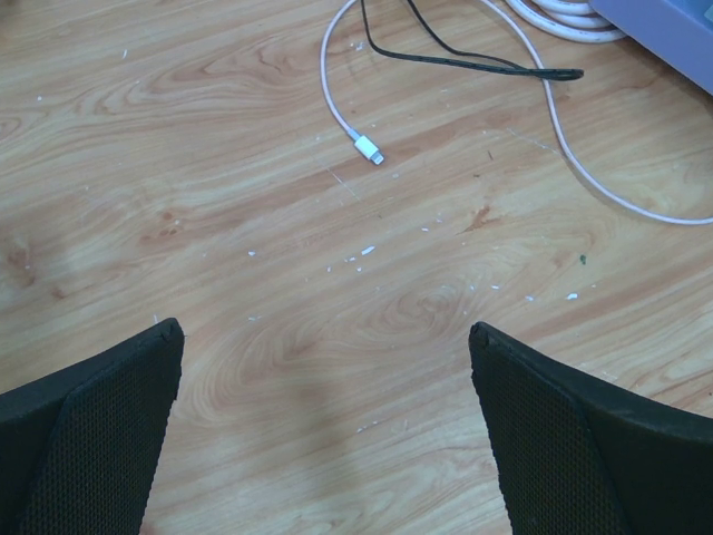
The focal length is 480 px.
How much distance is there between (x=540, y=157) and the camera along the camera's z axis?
32.3cm

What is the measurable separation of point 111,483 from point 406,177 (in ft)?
0.82

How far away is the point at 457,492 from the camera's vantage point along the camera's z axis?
256mm

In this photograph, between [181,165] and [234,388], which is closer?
[234,388]

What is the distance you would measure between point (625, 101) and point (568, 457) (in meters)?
0.33

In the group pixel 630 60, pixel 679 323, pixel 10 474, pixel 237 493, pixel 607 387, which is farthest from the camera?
pixel 630 60

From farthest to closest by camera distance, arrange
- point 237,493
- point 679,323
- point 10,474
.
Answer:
point 679,323
point 237,493
point 10,474

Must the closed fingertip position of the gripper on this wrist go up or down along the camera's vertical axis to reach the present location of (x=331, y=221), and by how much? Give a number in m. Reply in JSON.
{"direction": "up", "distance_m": 0.049}

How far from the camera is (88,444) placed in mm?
89

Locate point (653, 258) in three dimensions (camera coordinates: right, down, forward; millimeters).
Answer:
(182, -6, 307)

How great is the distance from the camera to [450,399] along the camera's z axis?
0.888 ft

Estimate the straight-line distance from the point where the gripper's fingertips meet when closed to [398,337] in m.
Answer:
0.14

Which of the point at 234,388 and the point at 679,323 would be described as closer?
the point at 234,388

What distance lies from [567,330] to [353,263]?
0.13 metres

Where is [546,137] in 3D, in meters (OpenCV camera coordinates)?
(0.126, -0.086, 0.328)

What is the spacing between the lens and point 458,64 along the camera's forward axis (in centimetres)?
33.9

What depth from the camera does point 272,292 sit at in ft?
0.92

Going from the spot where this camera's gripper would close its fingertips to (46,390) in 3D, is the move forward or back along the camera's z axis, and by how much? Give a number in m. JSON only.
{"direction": "back", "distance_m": 0.062}

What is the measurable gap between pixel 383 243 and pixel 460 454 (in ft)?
0.42

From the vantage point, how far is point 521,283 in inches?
11.61

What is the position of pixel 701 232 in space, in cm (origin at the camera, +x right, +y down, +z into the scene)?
(21.7, -2.2, 31.5)

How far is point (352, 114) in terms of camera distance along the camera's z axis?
1.058 feet

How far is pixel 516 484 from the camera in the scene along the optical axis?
0.11 meters

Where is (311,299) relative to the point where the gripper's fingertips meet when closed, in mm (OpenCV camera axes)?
(-17, -1, 133)

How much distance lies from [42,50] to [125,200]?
5.32 inches

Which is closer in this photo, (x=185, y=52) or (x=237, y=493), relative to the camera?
(x=237, y=493)

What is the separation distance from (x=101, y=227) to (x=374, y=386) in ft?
0.62
